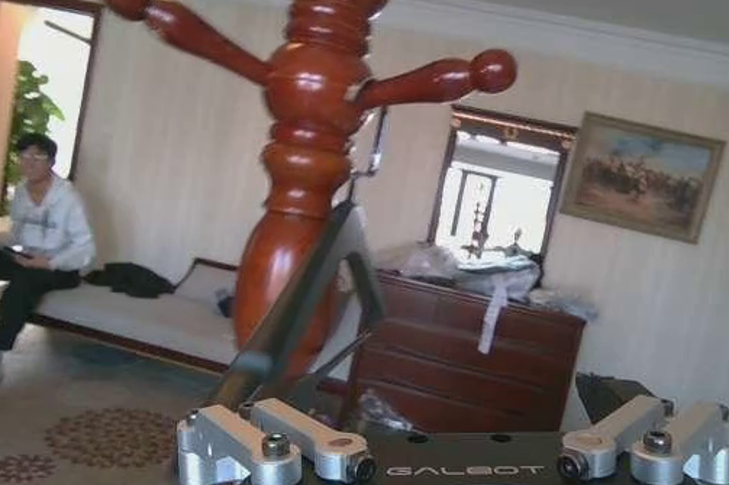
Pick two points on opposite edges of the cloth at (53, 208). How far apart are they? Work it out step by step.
Physical size ≈ 43.0 cm
Edge pixels: (38, 254), (64, 180)
Apparent size = sqrt((64 - 38)^2 + (254 - 180)^2) = 78 px
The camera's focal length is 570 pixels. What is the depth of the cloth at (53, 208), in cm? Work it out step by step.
Depth = focal length * physical size / apparent size = 570 * 43.0 / 78 = 314.2 cm
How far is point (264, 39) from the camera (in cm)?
358.1
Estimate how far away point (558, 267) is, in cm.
345.3
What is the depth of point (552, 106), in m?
3.404
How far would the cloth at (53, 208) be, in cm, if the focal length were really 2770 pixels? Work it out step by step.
Depth = focal length * physical size / apparent size = 2770 * 43.0 / 78 = 1527.1 cm
